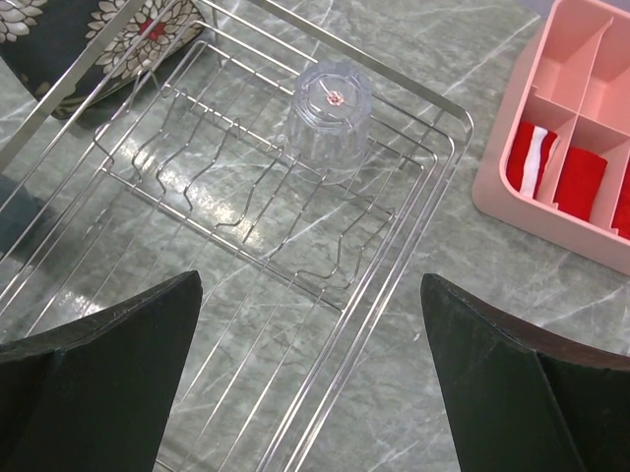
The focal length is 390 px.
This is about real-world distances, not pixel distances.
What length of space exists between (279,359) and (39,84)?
37.5 cm

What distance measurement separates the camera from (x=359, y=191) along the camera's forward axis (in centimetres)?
41.9

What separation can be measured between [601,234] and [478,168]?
0.134 meters

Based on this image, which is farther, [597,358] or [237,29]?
[237,29]

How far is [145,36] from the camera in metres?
0.424

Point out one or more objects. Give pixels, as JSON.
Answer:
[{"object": "clear glass", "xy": [330, 103]}]

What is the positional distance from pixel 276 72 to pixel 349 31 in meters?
0.104

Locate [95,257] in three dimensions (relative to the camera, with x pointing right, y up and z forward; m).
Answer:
(-0.227, -0.023, 0.386)

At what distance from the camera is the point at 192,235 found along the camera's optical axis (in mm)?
397

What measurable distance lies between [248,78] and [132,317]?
39.3 cm

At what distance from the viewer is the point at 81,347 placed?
7.9 cm

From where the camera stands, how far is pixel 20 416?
0.208 ft

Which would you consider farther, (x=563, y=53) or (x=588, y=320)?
(x=563, y=53)

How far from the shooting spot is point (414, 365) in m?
0.386

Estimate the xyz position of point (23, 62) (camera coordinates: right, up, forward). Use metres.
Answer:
(-0.313, 0.179, 0.401)

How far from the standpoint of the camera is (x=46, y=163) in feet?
1.317

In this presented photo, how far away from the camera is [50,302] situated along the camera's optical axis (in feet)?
1.226

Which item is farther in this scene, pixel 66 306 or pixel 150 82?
pixel 150 82
